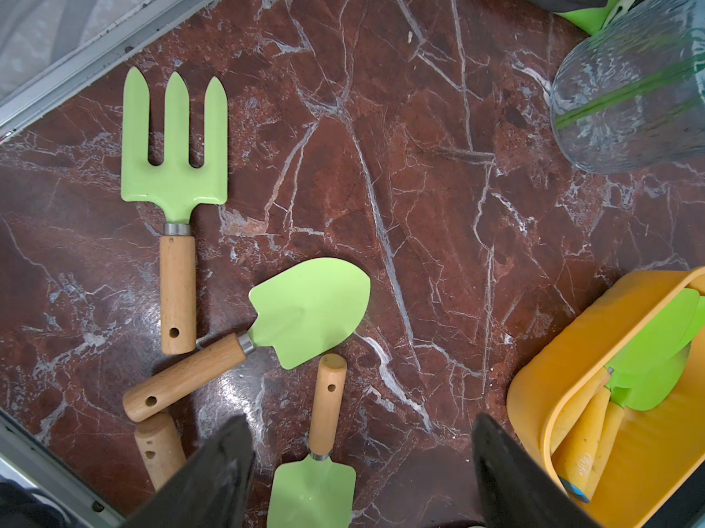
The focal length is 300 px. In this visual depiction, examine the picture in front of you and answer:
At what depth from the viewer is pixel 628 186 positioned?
0.313 meters

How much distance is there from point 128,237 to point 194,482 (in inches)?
8.47

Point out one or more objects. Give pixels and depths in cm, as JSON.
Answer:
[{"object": "wooden handle", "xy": [328, 402], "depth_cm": 24.8}]

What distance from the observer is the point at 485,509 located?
84mm

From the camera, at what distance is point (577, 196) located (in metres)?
0.301

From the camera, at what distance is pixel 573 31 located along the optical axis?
283mm

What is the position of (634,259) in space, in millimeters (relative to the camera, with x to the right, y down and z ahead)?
(317, -4, 323)

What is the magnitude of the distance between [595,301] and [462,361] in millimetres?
162

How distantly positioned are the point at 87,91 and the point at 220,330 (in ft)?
0.611

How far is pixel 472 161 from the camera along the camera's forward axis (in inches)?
10.83

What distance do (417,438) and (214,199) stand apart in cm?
27.2

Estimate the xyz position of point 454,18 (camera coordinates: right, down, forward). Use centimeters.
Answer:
(9.2, -20.5, 26.0)

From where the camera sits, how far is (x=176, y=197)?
0.217 metres

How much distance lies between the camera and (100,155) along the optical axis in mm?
219

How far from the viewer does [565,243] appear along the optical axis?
0.995 ft

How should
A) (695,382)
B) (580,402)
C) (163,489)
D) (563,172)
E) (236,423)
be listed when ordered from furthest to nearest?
(695,382), (563,172), (580,402), (236,423), (163,489)

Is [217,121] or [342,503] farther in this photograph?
[342,503]

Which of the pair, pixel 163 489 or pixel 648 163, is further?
pixel 648 163
